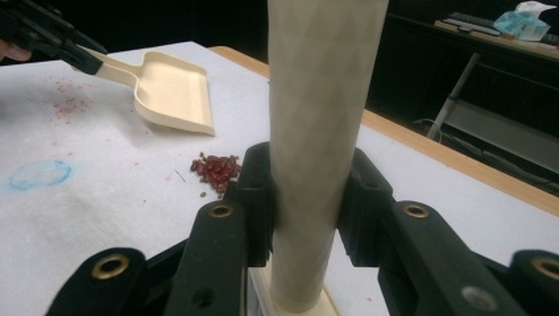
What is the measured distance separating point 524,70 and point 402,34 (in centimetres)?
65.4

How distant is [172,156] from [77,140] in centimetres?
11.2

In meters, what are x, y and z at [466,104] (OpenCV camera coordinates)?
(0.983, -0.279, 1.496)

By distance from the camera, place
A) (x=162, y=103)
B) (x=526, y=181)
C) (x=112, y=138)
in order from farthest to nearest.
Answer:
(x=526, y=181)
(x=162, y=103)
(x=112, y=138)

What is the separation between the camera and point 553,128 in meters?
1.316

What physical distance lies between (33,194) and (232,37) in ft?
5.035

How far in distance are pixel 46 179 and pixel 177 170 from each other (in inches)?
4.77

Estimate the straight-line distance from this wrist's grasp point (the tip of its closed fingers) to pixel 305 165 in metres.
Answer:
0.038

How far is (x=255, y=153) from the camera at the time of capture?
98 millimetres

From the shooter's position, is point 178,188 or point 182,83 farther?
point 182,83

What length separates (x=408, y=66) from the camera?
1720mm

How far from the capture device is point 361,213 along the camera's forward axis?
0.077 meters

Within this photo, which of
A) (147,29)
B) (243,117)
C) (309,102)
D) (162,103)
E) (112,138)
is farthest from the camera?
(147,29)

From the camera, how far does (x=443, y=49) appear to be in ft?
4.977

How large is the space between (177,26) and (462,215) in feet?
4.572

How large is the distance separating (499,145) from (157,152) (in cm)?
170.7

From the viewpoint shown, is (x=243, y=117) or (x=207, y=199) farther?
(x=243, y=117)

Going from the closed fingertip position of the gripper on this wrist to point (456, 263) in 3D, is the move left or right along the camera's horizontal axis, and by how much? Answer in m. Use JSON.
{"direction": "right", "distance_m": 0.025}

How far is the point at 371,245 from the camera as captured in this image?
8.0 cm

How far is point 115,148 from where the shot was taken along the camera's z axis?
33.0 centimetres

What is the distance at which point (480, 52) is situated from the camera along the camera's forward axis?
929mm

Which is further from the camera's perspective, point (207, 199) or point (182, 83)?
point (182, 83)

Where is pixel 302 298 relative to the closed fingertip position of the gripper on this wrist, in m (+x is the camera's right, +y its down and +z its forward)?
(0.001, 0.052, 0.006)

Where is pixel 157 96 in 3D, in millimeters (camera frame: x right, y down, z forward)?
(-170, -86, 401)

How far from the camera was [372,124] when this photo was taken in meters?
0.509

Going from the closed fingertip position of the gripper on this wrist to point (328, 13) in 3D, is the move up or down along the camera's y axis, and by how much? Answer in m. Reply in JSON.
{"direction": "up", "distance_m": 0.034}

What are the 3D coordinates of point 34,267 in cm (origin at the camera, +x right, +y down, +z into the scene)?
(-18.0, 8.2, 21.0)
